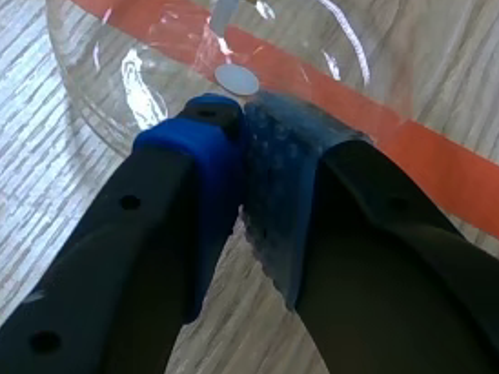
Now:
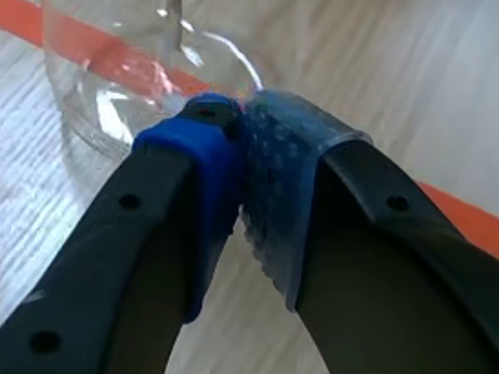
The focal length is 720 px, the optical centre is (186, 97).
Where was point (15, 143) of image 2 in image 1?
out of view
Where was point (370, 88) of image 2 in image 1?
out of view
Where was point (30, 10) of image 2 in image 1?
out of view
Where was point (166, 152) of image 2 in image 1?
on the gripper
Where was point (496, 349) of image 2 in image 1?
on the gripper
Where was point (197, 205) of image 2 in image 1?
on the gripper
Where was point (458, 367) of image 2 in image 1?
on the gripper
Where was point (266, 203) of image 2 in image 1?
on the gripper
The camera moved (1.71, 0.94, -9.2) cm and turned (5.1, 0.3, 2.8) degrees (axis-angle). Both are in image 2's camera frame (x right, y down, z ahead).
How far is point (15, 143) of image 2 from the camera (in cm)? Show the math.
Match in image 1: out of view, so can't triangulate
Estimated depth ≈ 27.0 cm
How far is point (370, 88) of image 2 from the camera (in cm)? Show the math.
Match in image 1: out of view, so can't triangulate
Estimated depth ≈ 29.5 cm
